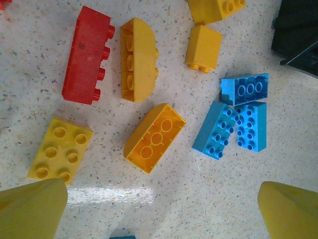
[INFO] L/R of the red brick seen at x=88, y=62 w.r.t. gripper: left
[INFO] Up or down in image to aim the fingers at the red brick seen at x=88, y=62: up
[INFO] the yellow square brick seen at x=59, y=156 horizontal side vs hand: left
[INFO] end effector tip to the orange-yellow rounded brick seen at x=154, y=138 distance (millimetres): 96
